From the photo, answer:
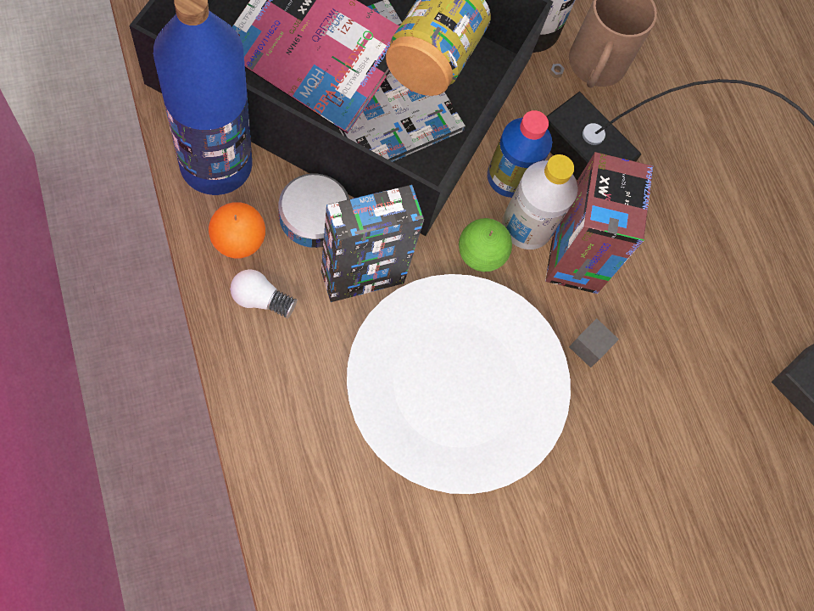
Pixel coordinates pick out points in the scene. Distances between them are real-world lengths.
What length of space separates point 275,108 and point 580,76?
1.413ft

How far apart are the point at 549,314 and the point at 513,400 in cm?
11.9

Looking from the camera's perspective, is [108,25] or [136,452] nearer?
[136,452]

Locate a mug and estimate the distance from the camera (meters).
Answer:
(607, 45), 1.169 meters

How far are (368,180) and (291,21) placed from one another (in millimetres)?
240

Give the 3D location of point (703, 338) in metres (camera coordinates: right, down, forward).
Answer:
(0.361, 0.040, 1.157)

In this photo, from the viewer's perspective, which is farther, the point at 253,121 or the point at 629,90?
the point at 629,90

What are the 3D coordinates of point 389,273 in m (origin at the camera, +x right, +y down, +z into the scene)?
(-0.020, -0.036, 1.086)

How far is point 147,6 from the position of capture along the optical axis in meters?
1.08

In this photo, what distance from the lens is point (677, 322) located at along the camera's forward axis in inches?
45.66

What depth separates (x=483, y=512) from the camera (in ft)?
3.46

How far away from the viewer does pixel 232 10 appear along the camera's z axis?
4.043 feet

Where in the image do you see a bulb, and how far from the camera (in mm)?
[260, 294], 1071 mm

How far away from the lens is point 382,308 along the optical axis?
110.1 cm

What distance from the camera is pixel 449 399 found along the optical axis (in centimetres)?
109.0

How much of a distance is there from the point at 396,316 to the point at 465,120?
11.28 inches

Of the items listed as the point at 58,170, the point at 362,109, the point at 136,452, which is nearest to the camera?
the point at 362,109

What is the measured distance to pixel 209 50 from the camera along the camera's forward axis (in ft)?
2.97

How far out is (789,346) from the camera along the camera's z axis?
1166 millimetres
